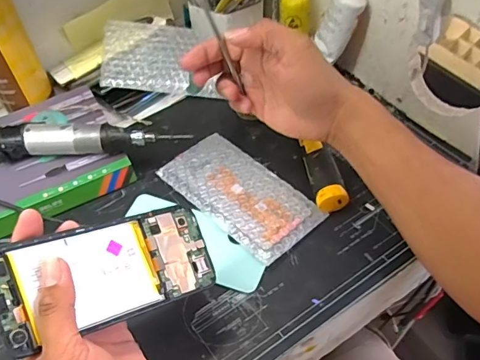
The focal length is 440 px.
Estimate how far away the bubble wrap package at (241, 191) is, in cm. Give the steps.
Edges: (187, 149), (299, 241)
Physical span ≈ 15.8 cm
Span in the image = √((299 - 187)² + (241 - 149)²) = 145 px
Depth = focal length × physical span / span in the image = 440 × 15.8 / 145 = 47.9 cm
